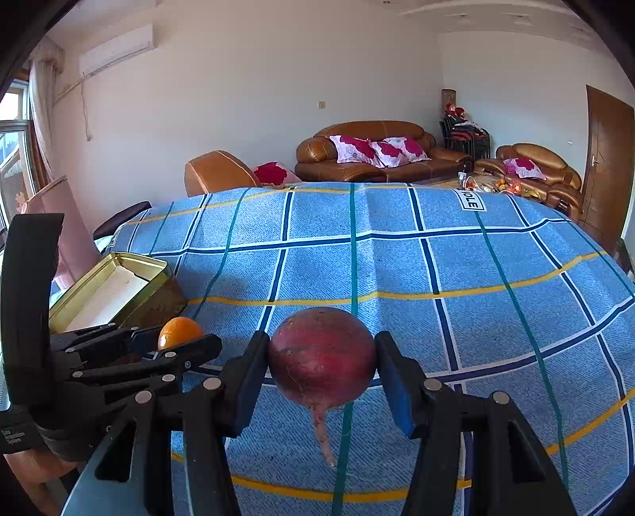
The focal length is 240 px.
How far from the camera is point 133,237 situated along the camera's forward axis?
34.2 cm

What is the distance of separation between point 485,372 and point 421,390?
111 millimetres

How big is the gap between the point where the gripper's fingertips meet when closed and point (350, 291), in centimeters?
9.5

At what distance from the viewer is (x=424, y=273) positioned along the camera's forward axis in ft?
0.70

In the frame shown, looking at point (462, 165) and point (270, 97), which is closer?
point (270, 97)

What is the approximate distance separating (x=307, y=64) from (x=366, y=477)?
302.5cm

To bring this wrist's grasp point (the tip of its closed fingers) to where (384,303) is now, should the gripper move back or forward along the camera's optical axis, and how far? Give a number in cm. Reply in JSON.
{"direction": "forward", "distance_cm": 6.8}

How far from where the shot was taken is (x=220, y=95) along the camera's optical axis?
68.24 inches

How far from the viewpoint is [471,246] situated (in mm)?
222

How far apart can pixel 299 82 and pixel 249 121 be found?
725 mm

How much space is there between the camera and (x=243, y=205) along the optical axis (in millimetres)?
309

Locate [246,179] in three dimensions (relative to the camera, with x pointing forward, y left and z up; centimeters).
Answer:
(112.7, 37.5, 47.5)

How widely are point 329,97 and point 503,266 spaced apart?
287.6cm

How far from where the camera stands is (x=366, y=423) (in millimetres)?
125

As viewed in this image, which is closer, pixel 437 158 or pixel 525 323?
pixel 525 323

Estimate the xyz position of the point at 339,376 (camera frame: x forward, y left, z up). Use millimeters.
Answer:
(88, -7, -40)

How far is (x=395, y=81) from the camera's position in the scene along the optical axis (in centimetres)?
247.0

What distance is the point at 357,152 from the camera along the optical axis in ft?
6.77

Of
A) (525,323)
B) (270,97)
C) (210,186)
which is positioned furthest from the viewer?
(270,97)

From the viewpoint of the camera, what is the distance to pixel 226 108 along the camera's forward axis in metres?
1.84

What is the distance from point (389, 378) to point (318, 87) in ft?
9.67

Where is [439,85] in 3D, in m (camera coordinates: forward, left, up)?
(2.787, -1.987, 3.120)

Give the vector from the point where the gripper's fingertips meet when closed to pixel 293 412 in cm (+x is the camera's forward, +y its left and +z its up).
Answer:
(0.8, 1.8, -5.3)

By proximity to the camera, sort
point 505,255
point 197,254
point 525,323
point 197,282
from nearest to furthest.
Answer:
point 525,323
point 505,255
point 197,282
point 197,254

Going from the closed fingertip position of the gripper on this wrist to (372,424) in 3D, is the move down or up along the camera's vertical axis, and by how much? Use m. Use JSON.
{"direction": "down", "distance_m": 0.054}

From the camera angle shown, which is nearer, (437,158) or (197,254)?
(197,254)

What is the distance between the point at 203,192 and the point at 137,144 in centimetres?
142.9
